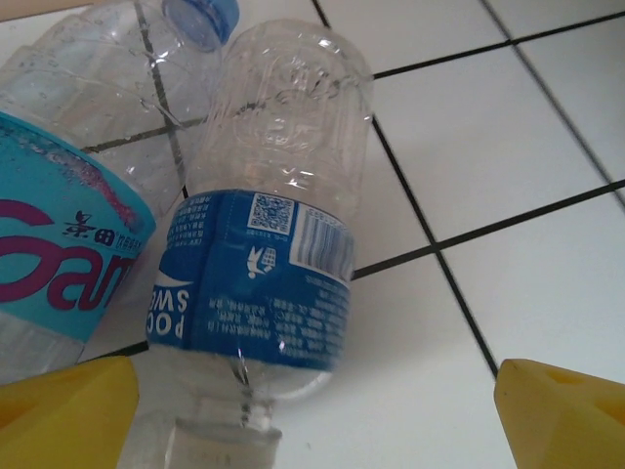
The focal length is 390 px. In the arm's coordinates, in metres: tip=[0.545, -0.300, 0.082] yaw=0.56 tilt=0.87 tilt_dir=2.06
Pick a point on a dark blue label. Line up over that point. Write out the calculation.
Dark blue label: pixel (269, 274)
Where the gripper would land: (312, 380)
Offset right in the picture ≈ -0.012 m
Offset up in the picture ≈ 0.026 m
Picture right, in the arm's axes = (cos(yaw), sin(yaw)) = (cos(0.56), sin(0.56)) = (0.847, 0.531)
Picture up, in the arm's axes = (-sin(yaw), cos(yaw)) = (-0.531, 0.847)
Move = offset right × picture right + offset up × picture up = -0.012 × (0.847, 0.531) + 0.026 × (-0.531, 0.847) = (-0.024, 0.016) m
New position = tip + move = (0.545, -0.300) + (-0.024, 0.016) = (0.521, -0.284) m
Length of the move = √((-0.024)² + 0.016²) = 0.029 m
Lined up before the move (within 0.02 m)? 0.029 ≥ 0.02, so no
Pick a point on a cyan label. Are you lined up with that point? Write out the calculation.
Cyan label: pixel (59, 254)
Where the gripper would land: (312, 380)
Offset right in the picture ≈ -0.071 m
Offset up in the picture ≈ 0.032 m
Picture right, in the arm's axes = (cos(yaw), sin(yaw)) = (cos(0.56), sin(0.56)) = (0.847, 0.531)
Picture up, in the arm's axes = (-sin(yaw), cos(yaw)) = (-0.531, 0.847)
Move = offset right × picture right + offset up × picture up = -0.071 × (0.847, 0.531) + 0.032 × (-0.531, 0.847) = (-0.077, -0.011) m
New position = tip + move = (0.545, -0.300) + (-0.077, -0.011) = (0.468, -0.311) m
Length of the move = √((-0.077)² + (-0.011)²) = 0.078 m
Lined up (within 0.02 m)? 0.078 ≥ 0.02, so no
